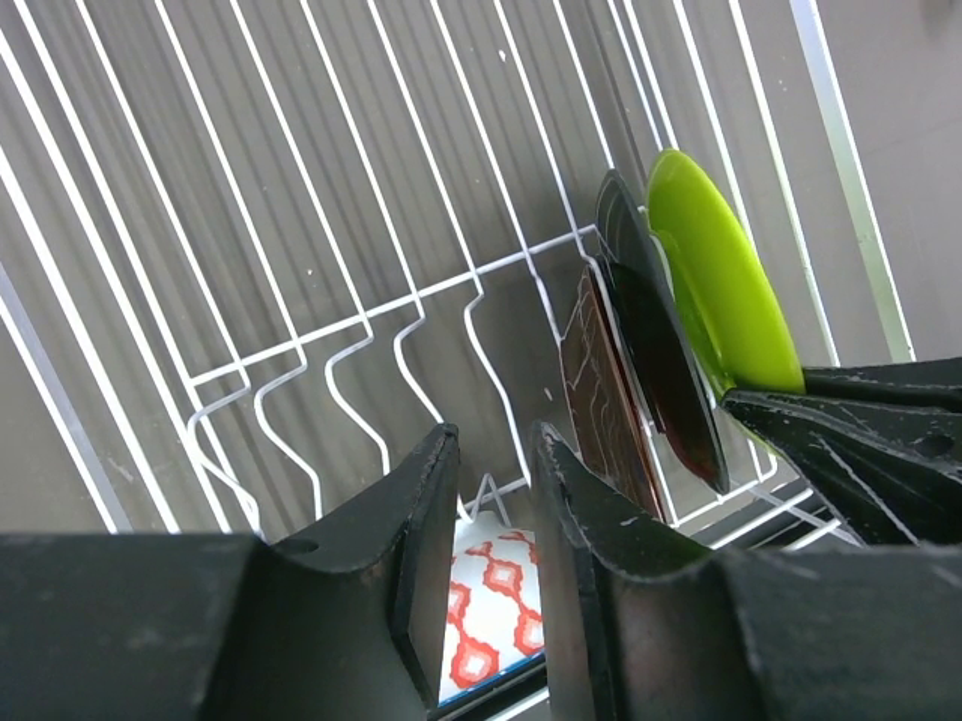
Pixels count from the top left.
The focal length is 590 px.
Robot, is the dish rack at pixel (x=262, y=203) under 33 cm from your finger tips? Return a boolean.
true
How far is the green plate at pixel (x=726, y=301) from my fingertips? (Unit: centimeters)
10.8
